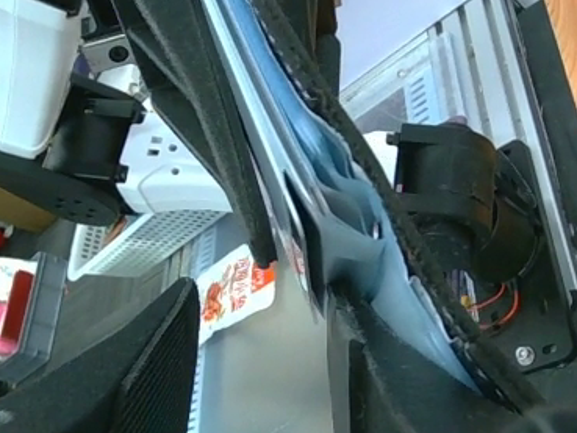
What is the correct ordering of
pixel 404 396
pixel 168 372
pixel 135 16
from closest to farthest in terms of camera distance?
pixel 404 396 → pixel 168 372 → pixel 135 16

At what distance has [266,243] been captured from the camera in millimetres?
149

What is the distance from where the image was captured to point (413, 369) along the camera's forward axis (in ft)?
0.301

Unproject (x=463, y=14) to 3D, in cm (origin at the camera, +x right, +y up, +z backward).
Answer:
(18.6, 21.4, -70.7)

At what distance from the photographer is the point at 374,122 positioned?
0.753m

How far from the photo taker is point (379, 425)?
0.070 metres

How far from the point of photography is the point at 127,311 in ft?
9.587

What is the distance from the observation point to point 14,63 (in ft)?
1.198

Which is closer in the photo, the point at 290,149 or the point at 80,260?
the point at 290,149

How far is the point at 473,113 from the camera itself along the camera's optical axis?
639mm

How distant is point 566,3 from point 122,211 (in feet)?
1.420

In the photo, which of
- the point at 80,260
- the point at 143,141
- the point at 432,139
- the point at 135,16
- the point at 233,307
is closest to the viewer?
the point at 135,16

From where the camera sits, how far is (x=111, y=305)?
3091 mm

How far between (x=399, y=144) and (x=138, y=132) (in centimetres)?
18.7

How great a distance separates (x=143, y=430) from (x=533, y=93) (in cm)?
58.9

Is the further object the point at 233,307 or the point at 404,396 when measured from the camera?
the point at 233,307

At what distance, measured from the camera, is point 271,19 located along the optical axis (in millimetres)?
112

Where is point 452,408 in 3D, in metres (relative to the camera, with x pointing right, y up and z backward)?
(0.019, -0.022, -0.077)

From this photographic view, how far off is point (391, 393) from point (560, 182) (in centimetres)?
51.5

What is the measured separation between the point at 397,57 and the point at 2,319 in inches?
125.52

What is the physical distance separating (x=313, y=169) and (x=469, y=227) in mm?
344

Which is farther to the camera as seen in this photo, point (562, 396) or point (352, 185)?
point (562, 396)

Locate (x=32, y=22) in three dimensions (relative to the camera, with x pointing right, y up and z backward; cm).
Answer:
(-12.7, 9.6, -33.1)
